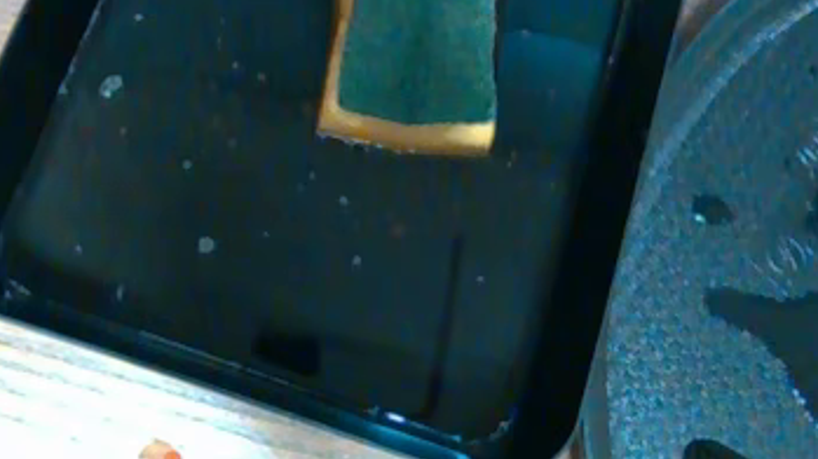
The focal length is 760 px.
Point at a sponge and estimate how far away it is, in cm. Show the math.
Position in the image: (411, 92)
Edge pixels: (336, 0), (492, 16)
Apparent size = sqrt((492 - 336)^2 + (16 - 0)^2) = 157 px
True size: about 5.0 cm
Distance from the camera = focal length * true size / apparent size = 760 * 5.0 / 157 = 24.2 cm
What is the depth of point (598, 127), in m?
0.26
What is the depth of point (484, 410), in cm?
24.2
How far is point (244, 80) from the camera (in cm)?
25.8
